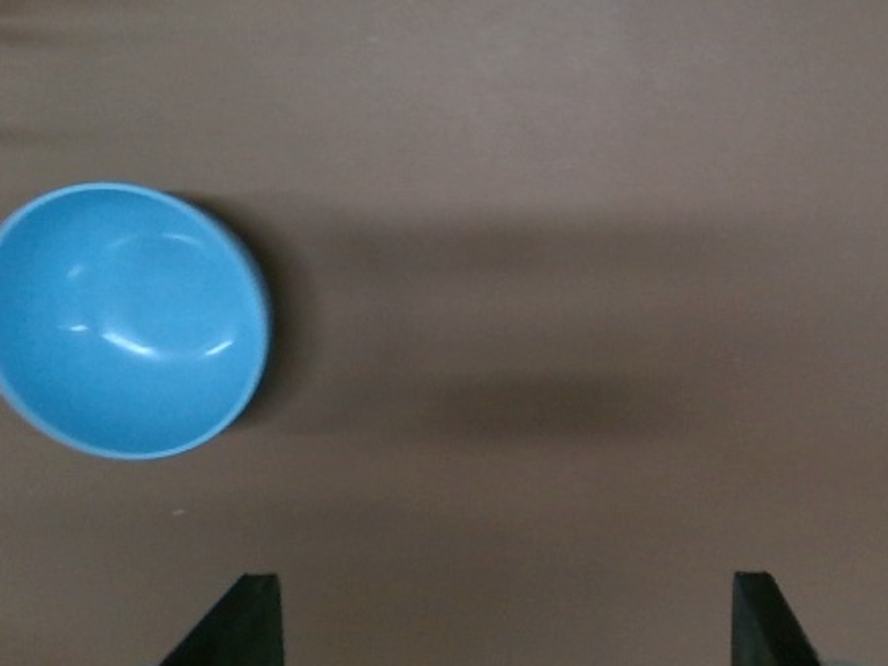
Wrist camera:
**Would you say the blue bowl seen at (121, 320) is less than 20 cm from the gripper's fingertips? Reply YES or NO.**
NO

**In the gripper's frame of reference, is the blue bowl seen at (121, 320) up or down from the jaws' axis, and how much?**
up by 3.1 cm

